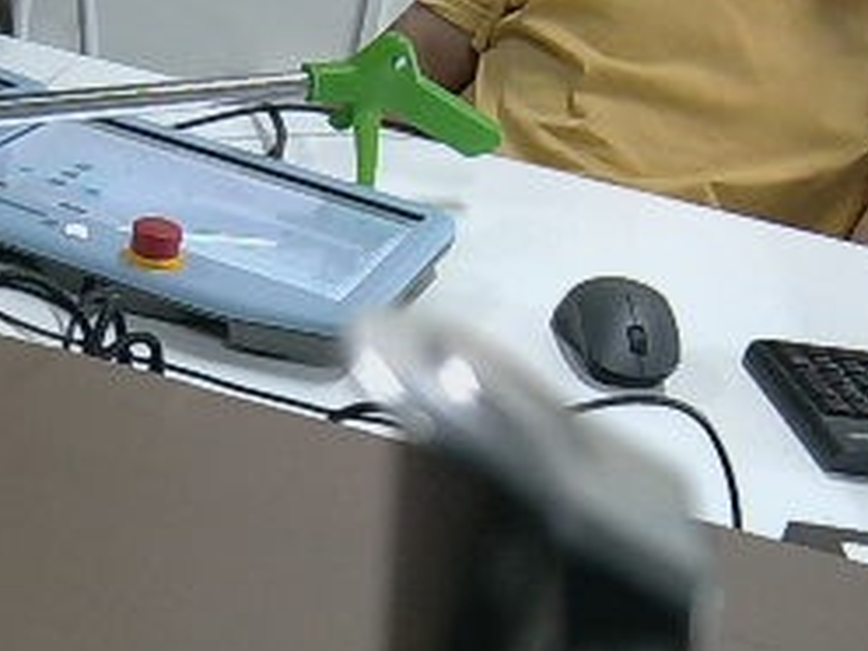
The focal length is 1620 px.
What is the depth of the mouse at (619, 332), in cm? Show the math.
True size ≈ 7.3 cm
Edges: (554, 332), (677, 332)
Apparent size = 677 - 554 = 123 px
Depth = focal length * true size / apparent size = 1620 * 7.3 / 123 = 96.1 cm
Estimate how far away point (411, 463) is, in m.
0.148
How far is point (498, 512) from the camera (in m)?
0.142
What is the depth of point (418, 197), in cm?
116.2
